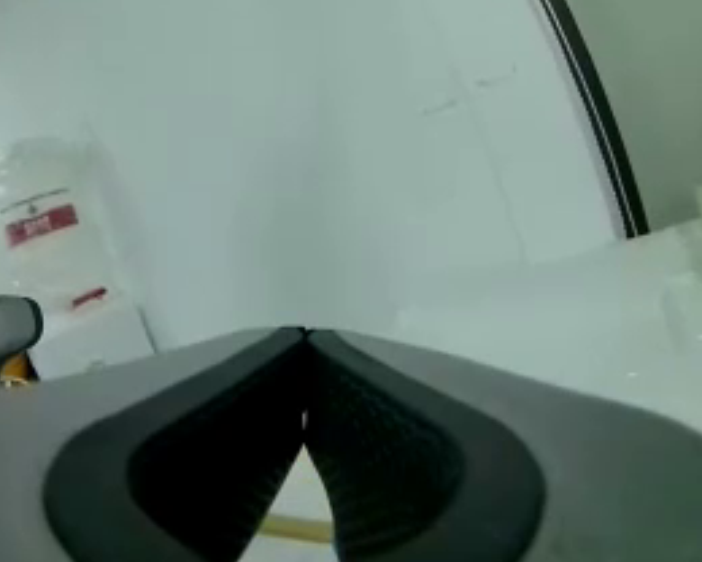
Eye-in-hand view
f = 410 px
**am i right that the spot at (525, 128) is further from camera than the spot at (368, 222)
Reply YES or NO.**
NO.

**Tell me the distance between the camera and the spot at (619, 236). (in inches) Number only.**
14.9

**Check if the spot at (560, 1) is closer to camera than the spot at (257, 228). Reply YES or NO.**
YES.

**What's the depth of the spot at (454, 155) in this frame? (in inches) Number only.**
16.7

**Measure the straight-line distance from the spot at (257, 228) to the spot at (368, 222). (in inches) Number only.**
8.3

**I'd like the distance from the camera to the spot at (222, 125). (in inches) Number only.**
23.4

